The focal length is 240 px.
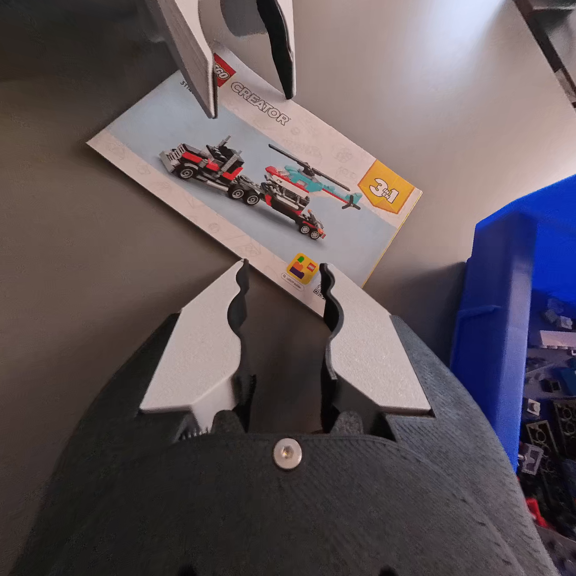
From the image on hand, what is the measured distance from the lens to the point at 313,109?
0.189m

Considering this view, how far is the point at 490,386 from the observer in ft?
0.351

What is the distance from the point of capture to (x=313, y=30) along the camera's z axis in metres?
0.207

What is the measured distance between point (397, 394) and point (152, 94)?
235 mm

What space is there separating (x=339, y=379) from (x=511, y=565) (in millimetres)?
42

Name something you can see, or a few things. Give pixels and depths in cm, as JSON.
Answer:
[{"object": "booklet", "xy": [249, 187], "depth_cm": 16.7}, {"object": "blue bin", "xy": [498, 311], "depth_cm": 11.7}]

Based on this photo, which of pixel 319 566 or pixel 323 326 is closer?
pixel 319 566

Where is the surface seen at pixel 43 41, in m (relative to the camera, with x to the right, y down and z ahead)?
(-0.172, -0.173, 0.170)

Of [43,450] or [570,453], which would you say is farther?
[570,453]

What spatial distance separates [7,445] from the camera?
11.8 cm

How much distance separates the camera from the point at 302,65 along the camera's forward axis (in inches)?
7.76

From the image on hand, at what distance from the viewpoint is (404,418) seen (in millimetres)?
62

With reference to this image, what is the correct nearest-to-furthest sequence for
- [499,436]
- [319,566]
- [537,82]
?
1. [319,566]
2. [499,436]
3. [537,82]

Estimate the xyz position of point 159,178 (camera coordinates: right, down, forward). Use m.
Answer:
(-0.085, -0.072, 0.160)

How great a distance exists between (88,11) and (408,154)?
26.5 cm

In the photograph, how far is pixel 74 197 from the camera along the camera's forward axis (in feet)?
0.490

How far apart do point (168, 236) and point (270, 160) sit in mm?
89

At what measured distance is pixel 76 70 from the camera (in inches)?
6.63
